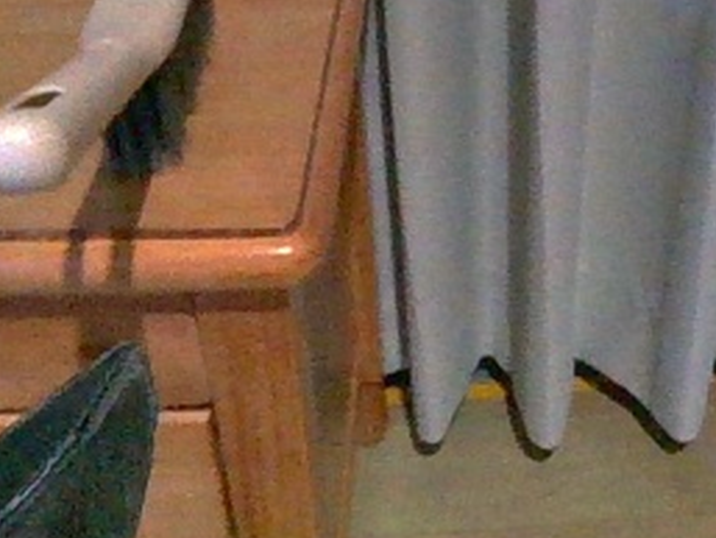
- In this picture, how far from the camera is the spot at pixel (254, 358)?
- ~0.47 m.
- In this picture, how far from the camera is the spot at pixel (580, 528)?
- ~0.92 m.
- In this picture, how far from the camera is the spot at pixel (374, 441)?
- ~1.02 m.
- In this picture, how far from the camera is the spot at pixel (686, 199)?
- ~0.84 m.
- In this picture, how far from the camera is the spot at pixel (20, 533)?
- ~0.08 m.
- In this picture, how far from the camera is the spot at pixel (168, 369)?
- ~0.46 m.
